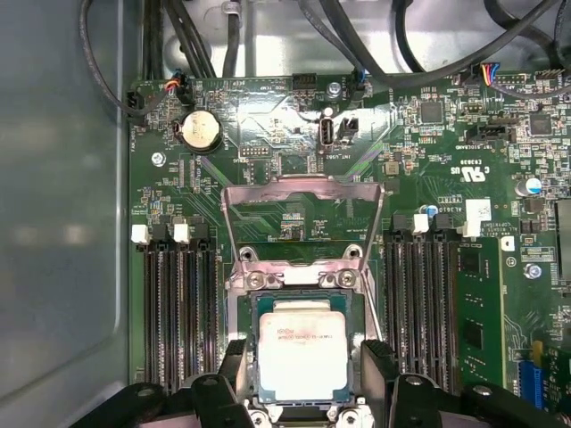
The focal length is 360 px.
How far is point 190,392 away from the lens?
0.110 m

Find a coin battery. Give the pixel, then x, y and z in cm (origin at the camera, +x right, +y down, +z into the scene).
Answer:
[201, 131], at (-4.3, -4.5, 18.3)

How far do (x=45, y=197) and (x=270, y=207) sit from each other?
0.326ft

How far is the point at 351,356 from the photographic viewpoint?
17.9cm

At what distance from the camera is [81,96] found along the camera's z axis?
15.1 centimetres

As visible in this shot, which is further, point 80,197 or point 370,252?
point 370,252

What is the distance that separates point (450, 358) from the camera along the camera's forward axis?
0.177 meters

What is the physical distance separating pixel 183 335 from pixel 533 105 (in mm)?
222

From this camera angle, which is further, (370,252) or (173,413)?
(370,252)

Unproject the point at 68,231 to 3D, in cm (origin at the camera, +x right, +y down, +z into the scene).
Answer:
(-8.6, 0.5, 14.0)

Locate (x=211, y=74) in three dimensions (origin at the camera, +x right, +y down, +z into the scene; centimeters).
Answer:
(-4.2, -8.2, 20.3)

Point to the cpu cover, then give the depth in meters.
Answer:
[268, 186], 0.184 meters

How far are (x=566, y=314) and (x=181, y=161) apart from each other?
216mm

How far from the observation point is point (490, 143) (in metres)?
0.187

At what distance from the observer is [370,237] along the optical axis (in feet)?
0.602

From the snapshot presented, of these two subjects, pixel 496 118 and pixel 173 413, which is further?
pixel 496 118

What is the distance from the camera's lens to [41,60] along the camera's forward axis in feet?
0.413

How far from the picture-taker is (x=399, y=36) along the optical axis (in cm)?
20.0

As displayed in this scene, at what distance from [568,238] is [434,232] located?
0.072 m
